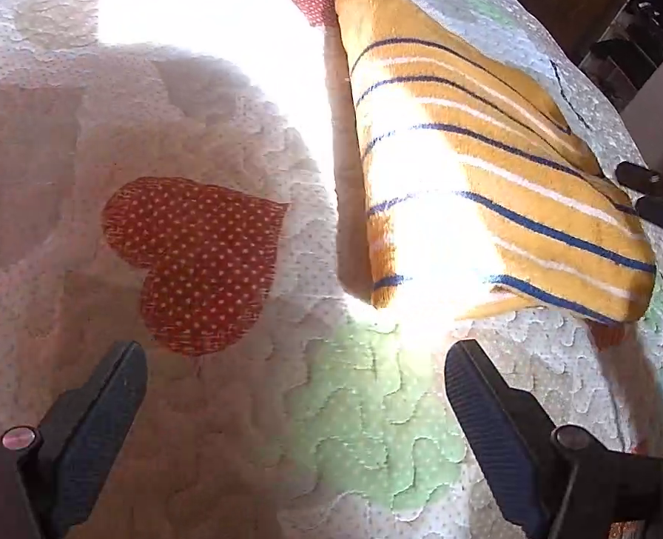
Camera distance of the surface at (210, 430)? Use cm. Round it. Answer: 17 cm
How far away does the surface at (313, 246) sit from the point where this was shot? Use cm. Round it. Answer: 23 cm
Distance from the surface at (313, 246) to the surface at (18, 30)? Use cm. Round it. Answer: 26 cm
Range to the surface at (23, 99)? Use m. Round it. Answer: 0.21 m
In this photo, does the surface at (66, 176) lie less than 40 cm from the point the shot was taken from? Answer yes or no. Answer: yes
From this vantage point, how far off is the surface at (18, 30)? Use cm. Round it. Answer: 23 cm
